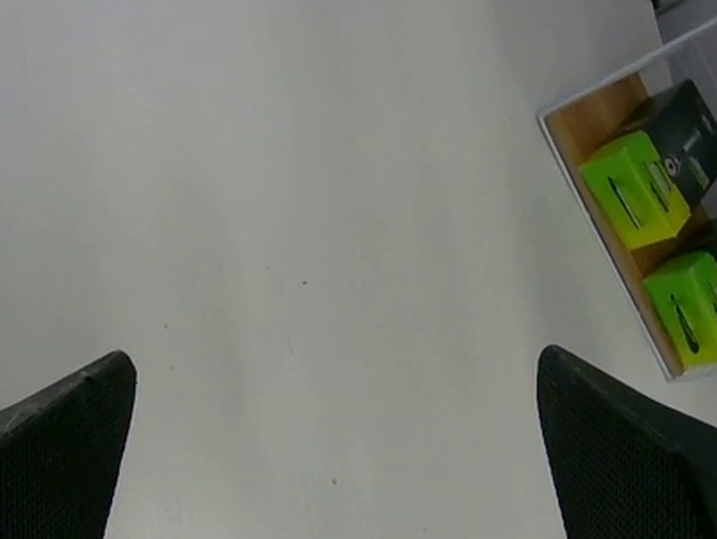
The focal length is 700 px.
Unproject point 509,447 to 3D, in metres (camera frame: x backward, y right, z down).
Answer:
(-0.568, 0.122, 0.144)

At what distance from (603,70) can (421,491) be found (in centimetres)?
52.8

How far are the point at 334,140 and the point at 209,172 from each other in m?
0.113

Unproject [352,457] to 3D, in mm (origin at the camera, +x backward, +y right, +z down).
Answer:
(-484, -5, 130)

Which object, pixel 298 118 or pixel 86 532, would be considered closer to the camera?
pixel 86 532

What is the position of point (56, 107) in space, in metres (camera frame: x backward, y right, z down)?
(-0.427, -0.187, -0.100)

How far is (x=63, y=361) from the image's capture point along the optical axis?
393mm

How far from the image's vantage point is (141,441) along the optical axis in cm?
40.7

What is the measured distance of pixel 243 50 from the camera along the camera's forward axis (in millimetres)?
518

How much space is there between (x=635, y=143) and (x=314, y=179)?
32.6 cm

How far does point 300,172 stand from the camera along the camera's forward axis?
0.520 metres

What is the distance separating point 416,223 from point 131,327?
0.250 meters

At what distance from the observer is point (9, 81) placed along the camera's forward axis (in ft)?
1.362

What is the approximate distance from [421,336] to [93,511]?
17.10 inches

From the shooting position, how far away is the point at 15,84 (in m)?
0.416

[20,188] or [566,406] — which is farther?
[20,188]

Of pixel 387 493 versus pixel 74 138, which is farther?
pixel 387 493

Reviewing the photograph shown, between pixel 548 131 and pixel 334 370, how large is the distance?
1.141 ft

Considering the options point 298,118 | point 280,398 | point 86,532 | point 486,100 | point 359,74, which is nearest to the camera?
point 86,532

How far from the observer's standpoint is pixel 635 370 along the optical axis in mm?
687

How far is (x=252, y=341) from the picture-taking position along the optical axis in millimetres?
464

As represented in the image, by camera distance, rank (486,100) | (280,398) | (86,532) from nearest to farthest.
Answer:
(86,532)
(280,398)
(486,100)

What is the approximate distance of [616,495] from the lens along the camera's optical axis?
4.26 inches
